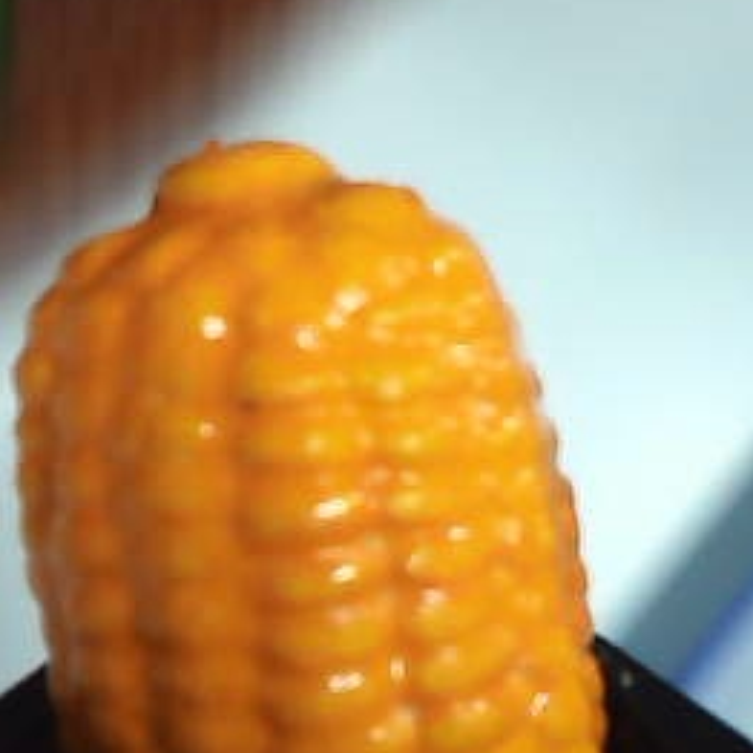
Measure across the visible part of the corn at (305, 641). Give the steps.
Real size ≈ 4.3 cm
Edges: (54, 682), (587, 597)
Size in the image = √((587 − 54)² + (682 − 597)²) = 540 px
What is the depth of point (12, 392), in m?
0.36
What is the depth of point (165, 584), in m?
0.09
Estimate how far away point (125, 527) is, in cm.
9.5
